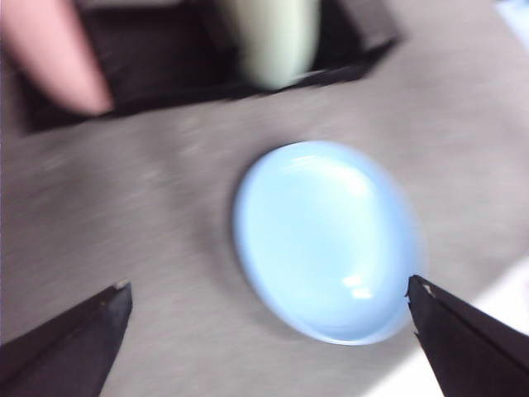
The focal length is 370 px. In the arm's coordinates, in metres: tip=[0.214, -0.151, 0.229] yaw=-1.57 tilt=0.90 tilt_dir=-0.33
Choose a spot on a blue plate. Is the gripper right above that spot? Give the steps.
Blue plate: pixel (326, 236)
Where the gripper would land: (172, 351)
Error right in the image ≈ 0.142 m
Error up in the image ≈ 0.115 m
Image right, in the arm's axes = (cos(yaw), sin(yaw)) = (cos(-1.57), sin(-1.57)) = (0.001, -1.000)
Image up, in the arm's axes = (-sin(yaw), cos(yaw)) = (1.000, 0.001)
Move = error right · image right + error up · image up = 0.142 · (0.001, -1.000) + 0.115 · (1.000, 0.001) = (0.115, -0.142) m
Goal = tip + move = (0.214, -0.151) + (0.115, -0.142) = (0.329, -0.293) m
Distance to move = √(0.115² + (-0.142)²) = 0.183 m
Lined up (within 0.02 m)? 0.183 ≥ 0.02, so no
